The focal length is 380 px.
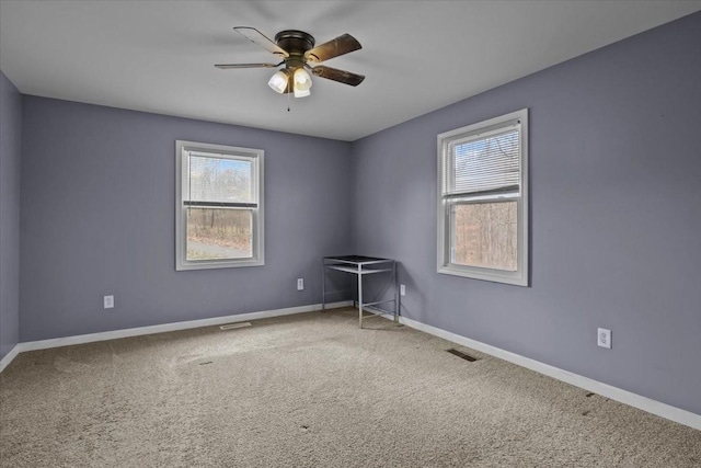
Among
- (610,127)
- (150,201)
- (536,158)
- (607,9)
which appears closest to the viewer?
(607,9)

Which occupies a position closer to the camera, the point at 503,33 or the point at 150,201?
the point at 503,33

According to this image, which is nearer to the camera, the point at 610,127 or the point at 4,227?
the point at 610,127

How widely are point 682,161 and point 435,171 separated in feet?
6.79

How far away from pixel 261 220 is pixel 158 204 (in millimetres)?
1152

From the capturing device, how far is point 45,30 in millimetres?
2373

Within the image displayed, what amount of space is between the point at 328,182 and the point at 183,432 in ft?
11.9

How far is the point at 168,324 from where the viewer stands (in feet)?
13.6

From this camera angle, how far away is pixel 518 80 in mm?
3154

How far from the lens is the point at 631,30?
238 cm

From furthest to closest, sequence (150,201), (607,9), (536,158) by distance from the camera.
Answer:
(150,201)
(536,158)
(607,9)

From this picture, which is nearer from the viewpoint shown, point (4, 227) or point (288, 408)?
point (288, 408)

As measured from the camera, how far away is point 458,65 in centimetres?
290

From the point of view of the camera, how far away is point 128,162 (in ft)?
12.9

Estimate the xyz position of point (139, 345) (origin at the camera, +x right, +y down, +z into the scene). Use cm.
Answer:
(-201, 107, 364)

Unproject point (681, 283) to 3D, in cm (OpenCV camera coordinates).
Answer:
(194, 29, 224)

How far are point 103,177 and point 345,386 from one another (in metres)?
3.12

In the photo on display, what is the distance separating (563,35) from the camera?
96.1 inches

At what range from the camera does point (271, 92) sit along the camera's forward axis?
346 cm

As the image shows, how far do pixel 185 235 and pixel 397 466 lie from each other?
3.36m

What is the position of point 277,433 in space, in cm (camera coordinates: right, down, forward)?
(-40, 111, 212)

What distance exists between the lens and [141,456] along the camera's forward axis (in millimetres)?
1909

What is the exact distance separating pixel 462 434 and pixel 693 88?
237 centimetres
